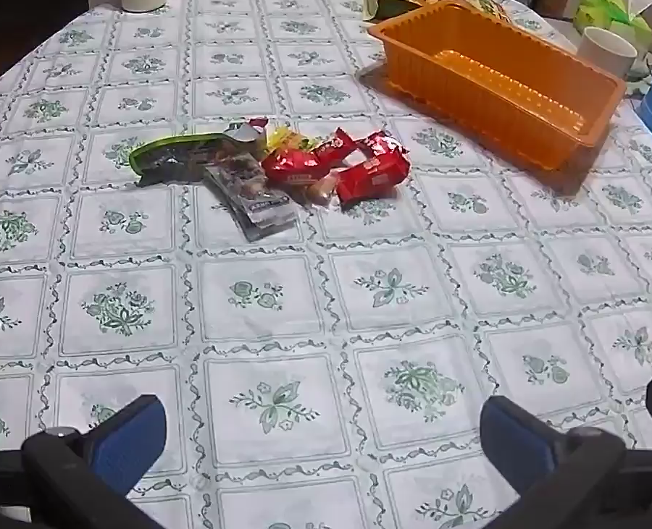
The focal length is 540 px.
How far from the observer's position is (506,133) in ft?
1.77

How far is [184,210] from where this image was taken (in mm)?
434

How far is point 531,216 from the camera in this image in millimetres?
484

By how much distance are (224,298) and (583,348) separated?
0.28 m

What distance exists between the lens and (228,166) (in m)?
0.45

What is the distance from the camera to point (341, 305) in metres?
0.39

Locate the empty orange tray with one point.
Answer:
[498,82]

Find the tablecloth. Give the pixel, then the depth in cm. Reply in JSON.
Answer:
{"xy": [339, 320], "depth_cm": 38.2}

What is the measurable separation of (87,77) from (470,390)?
521 millimetres

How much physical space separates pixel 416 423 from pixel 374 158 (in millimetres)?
234

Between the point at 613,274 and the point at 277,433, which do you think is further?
the point at 613,274

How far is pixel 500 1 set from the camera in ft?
2.94

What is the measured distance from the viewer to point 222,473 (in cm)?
30.0

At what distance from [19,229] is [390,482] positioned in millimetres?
349

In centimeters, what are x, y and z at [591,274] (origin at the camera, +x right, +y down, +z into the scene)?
(23.8, 0.9, 44.4)

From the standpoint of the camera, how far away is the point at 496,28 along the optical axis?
0.64m

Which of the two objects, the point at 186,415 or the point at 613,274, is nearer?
the point at 186,415

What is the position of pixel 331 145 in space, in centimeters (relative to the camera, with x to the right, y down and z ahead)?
(0.5, -10.7, 48.1)

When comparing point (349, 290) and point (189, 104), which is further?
point (189, 104)
